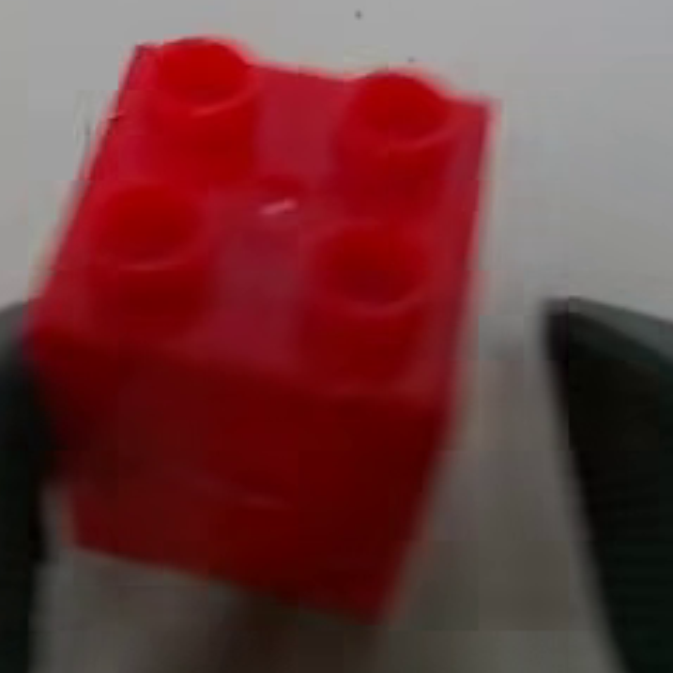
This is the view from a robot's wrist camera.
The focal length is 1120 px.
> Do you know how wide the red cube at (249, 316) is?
3.1 centimeters.
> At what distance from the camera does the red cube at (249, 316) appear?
8.2 centimeters.
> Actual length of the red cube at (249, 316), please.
4.5 centimeters.
